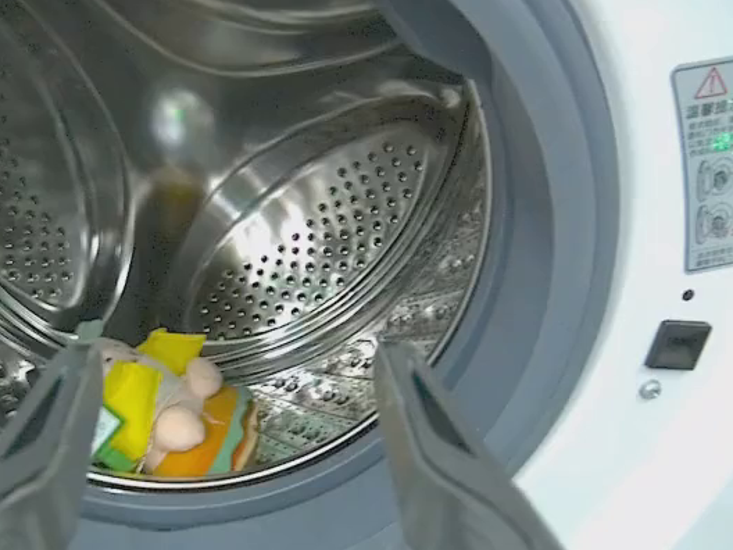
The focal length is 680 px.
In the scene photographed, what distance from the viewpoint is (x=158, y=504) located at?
37.0 cm

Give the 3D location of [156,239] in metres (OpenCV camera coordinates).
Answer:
(-0.200, -0.034, 0.620)

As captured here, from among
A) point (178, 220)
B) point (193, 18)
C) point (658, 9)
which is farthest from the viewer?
point (178, 220)

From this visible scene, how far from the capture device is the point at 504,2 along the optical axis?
23.0 centimetres

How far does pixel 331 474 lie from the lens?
0.365m

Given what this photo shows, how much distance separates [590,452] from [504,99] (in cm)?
16.6

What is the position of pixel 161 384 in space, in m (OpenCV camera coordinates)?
(-0.150, 0.079, 0.472)

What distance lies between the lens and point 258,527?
348 millimetres

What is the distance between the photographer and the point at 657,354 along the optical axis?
0.308 meters

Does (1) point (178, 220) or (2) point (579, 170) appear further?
(1) point (178, 220)

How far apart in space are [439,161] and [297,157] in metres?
0.131

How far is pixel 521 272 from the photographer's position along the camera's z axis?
11.77 inches

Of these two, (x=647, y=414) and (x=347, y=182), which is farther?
(x=347, y=182)

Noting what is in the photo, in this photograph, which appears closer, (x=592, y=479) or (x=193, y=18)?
(x=592, y=479)

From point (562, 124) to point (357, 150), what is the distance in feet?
1.324

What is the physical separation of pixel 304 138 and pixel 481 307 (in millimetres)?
357

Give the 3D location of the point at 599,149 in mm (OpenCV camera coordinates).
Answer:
(80, -44, 262)

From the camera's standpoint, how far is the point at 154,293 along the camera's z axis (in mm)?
623

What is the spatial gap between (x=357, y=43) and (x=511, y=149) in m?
0.365

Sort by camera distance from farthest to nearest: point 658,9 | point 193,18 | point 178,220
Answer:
1. point 178,220
2. point 193,18
3. point 658,9

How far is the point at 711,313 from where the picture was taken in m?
0.306

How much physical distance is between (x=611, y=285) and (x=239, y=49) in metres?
0.407

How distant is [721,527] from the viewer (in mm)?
332
